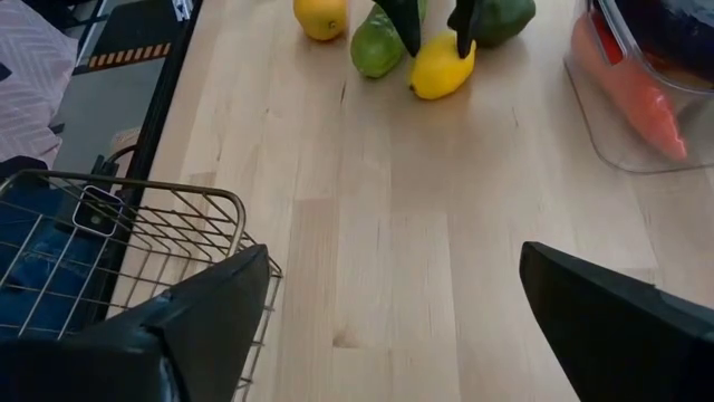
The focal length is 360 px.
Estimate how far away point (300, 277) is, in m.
0.313
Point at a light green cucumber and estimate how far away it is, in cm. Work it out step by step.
Pixel: (377, 50)
Edge pixels: (358, 28), (395, 65)
Apparent size = √((395 - 358)² + (65 - 28)²) = 52 px
Real size ≈ 5.1 cm
Depth = focal length · real size / apparent size = 360 · 5.1 / 52 = 35.3 cm
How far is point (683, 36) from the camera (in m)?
0.230
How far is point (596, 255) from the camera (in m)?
0.262
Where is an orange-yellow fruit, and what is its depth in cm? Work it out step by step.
Pixel: (330, 24)
Edge pixels: (298, 20), (346, 20)
Apparent size = 346 - 298 = 48 px
Real size ≈ 5.4 cm
Depth = focal length · real size / apparent size = 360 · 5.4 / 48 = 40.5 cm
